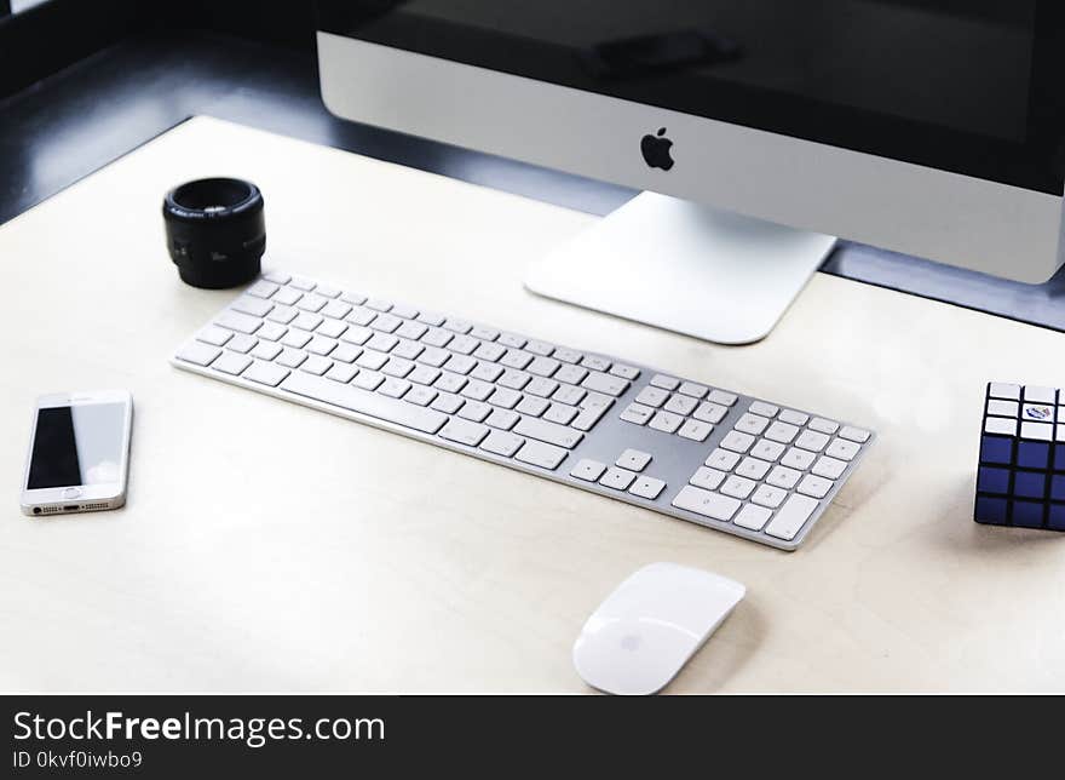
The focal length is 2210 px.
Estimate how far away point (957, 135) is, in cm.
125.4
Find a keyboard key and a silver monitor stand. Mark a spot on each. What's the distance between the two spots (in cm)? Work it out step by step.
Keyboard key: pixel (364, 402), depth ~ 130.7 cm
Silver monitor stand: pixel (685, 268), depth ~ 143.0 cm
Difference in the image plane ~ 21.6 cm
Depth difference = 143.0 - 130.7 = 12.3 cm
Distance = sqrt(difference in the image plane**2 + depth difference**2) = sqrt(21.6**2 + 12.3**2) = 24.9 cm
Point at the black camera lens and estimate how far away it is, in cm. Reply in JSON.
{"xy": [216, 231], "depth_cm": 139.8}
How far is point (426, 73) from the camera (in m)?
1.445
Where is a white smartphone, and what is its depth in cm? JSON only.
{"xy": [78, 453], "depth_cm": 126.3}
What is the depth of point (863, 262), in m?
1.555
